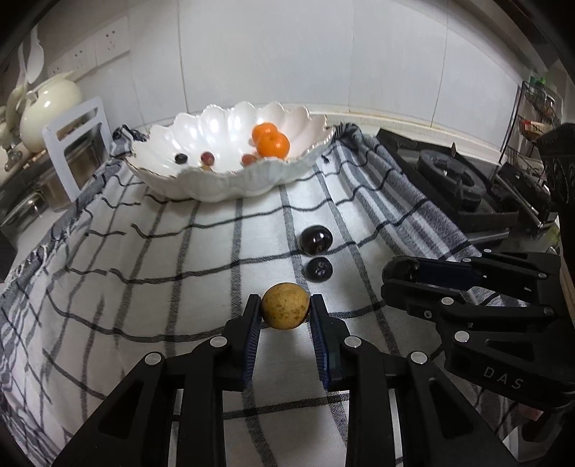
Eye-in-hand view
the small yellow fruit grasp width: 1 inch
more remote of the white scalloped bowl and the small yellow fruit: the white scalloped bowl
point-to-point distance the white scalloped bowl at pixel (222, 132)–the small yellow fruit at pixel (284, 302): 14 inches
